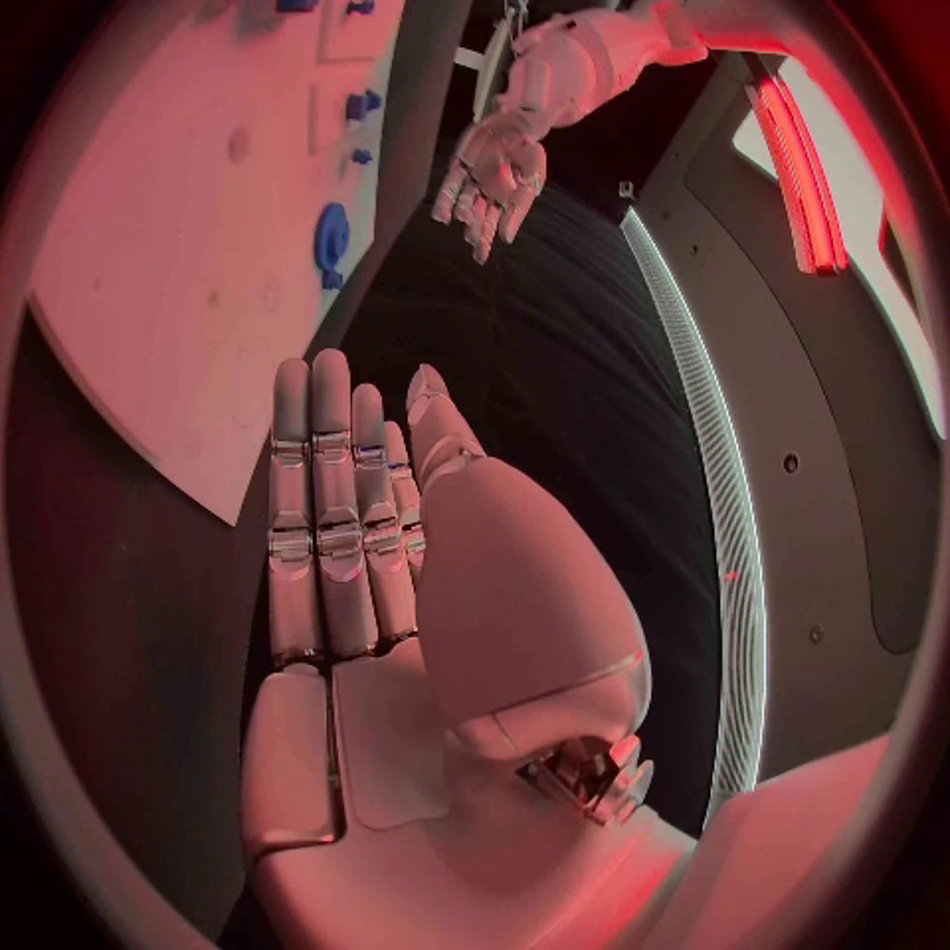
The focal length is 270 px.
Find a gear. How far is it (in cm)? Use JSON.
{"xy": [331, 244], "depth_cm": 22.7}
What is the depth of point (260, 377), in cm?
19.3
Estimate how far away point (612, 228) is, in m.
2.06
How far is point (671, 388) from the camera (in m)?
1.26
